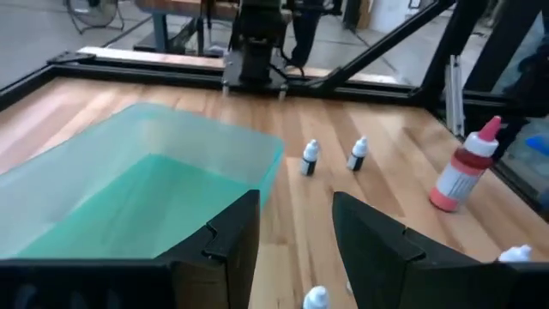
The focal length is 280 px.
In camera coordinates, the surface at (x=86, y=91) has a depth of 48.1 cm.
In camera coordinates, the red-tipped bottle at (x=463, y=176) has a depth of 30.8 cm.
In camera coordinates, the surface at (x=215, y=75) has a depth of 56.6 cm.
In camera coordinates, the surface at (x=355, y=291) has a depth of 8.7 cm.
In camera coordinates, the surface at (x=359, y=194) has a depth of 34.5 cm.
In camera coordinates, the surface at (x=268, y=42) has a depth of 50.0 cm.
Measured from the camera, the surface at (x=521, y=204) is 36.3 cm away.
